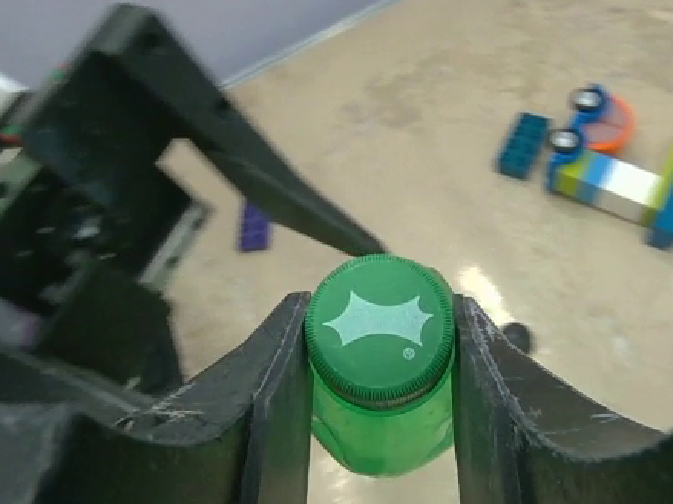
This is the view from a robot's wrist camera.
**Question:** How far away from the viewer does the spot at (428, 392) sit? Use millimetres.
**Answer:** 122mm.

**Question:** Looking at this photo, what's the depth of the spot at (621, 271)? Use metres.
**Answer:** 0.484m.

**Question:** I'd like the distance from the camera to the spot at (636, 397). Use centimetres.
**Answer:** 43.7cm.

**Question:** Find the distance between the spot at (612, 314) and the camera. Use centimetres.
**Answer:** 47.1cm.

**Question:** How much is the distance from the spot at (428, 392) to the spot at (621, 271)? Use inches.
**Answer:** 16.7in.

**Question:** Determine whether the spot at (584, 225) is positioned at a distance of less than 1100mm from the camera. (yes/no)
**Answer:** Yes.

